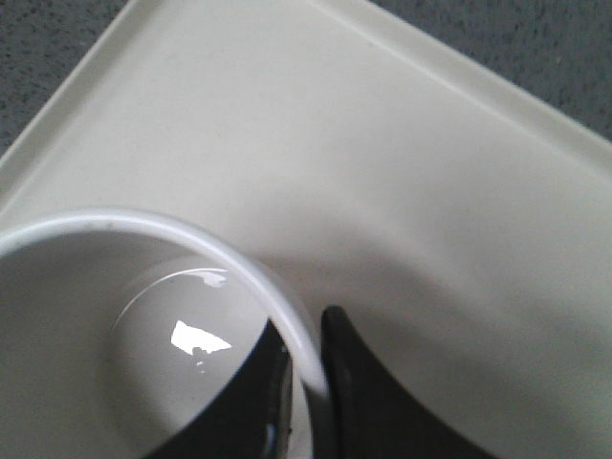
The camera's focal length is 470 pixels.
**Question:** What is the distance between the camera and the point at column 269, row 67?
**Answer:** 0.223 meters

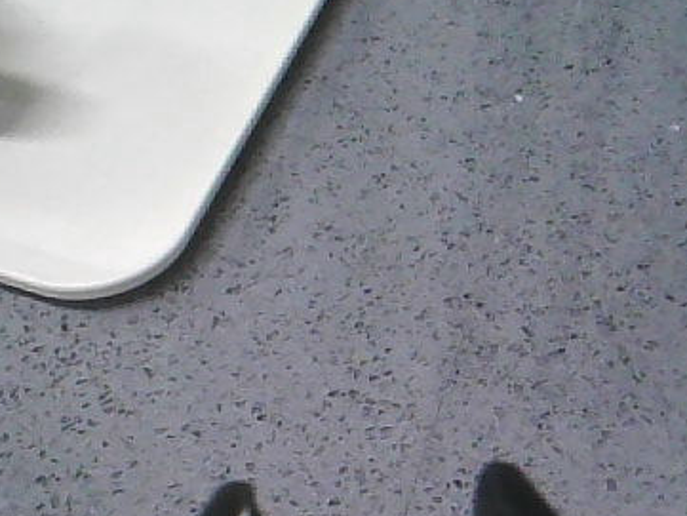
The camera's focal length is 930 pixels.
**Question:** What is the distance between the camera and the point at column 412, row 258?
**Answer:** 0.309 meters

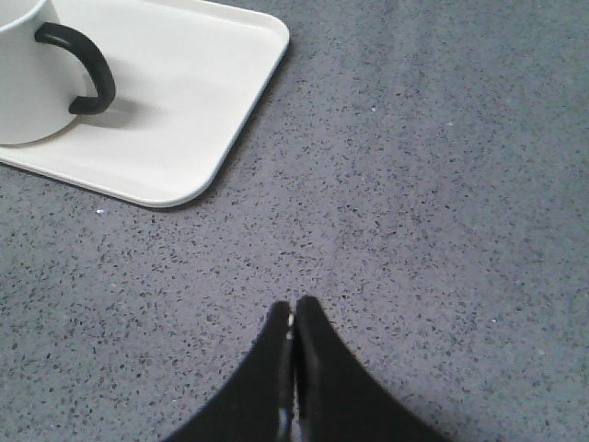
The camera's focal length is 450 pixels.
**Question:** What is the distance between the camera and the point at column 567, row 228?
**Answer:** 0.289 meters

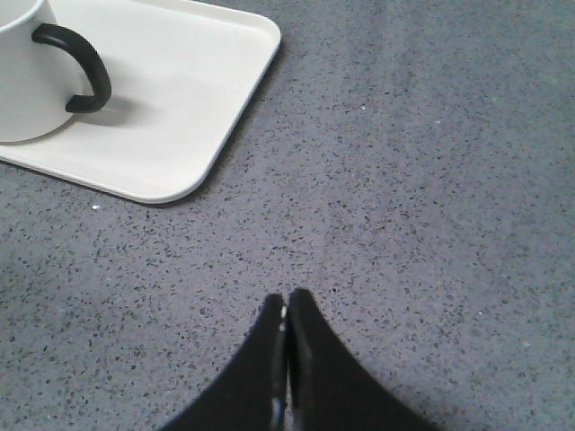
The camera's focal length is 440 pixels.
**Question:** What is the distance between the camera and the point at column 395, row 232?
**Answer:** 0.285 meters

